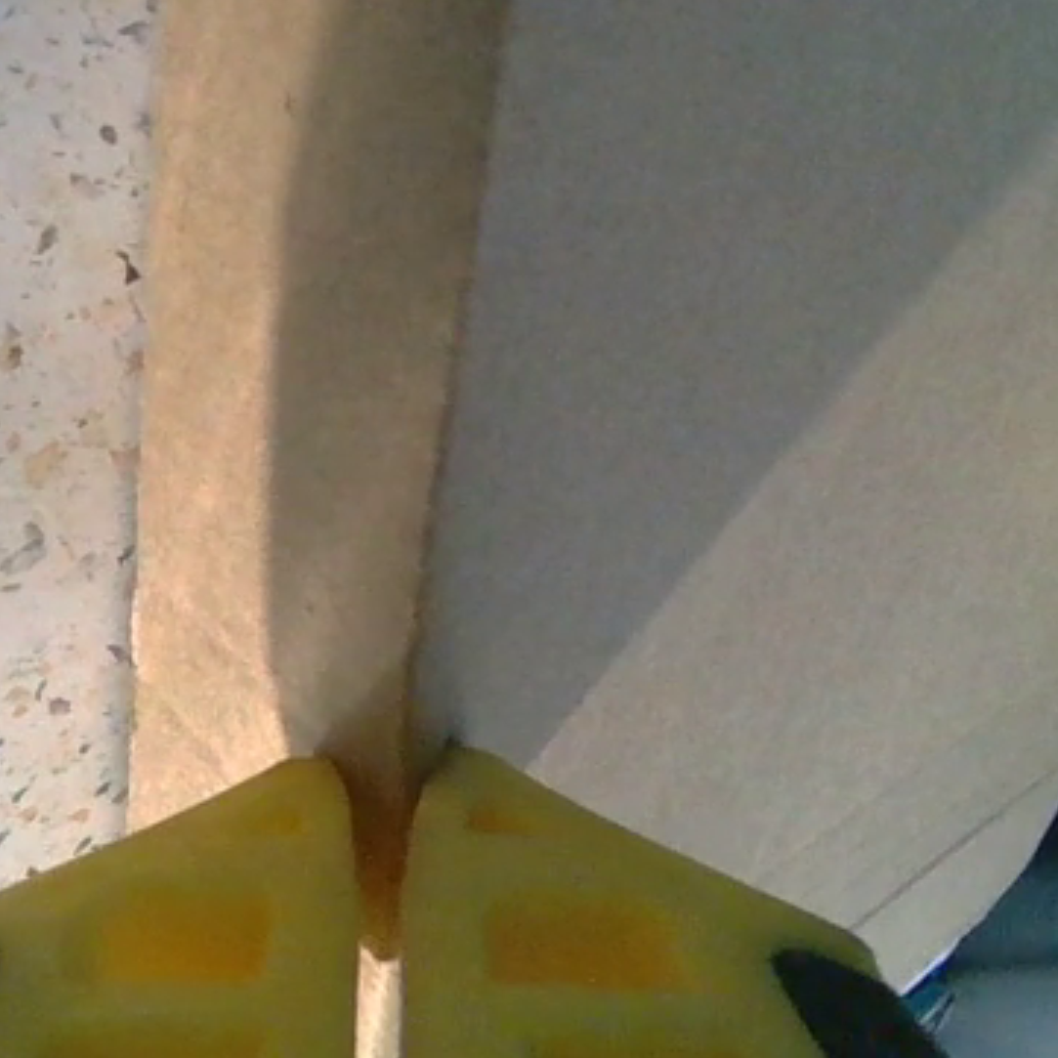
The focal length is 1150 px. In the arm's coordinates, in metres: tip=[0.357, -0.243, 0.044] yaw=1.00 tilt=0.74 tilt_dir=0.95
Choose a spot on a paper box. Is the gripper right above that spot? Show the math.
Paper box: at (801, 350)
Where the gripper would land: (231, 695)
Error right in the image ≈ 0.047 m
Error up in the image ≈ 0.030 m
Image right, in the arm's axes = (cos(yaw), sin(yaw)) = (cos(1.00), sin(1.00)) = (0.540, 0.841)
Image up, in the arm's axes = (-sin(yaw), cos(yaw)) = (-0.841, 0.540)
Move = error right * image right + error up * image up = 0.047 * (0.540, 0.841) + 0.030 * (-0.841, 0.540) = (0.000, 0.056) m
Target = tip + move = (0.357, -0.243) + (0.000, 0.056) = (0.357, -0.187) m
Distance to move = sqrt(0.000^2 + 0.056^2) = 0.056 m
Lined up (within 0.02 m)? 0.056 >= 0.02, so no
